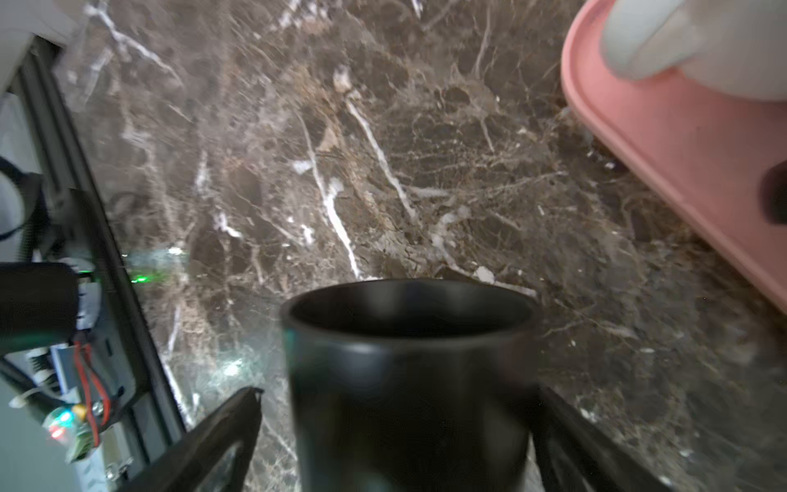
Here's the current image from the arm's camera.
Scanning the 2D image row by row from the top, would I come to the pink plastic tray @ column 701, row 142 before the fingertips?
Yes.
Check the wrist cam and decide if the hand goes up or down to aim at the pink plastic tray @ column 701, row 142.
Up.
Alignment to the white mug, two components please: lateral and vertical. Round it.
Right by 0.11 m; up by 0.10 m.
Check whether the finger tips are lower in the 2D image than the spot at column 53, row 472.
No.
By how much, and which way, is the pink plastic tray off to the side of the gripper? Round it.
Right by 0.12 m.
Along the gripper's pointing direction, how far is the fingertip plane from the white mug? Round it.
0.04 m.
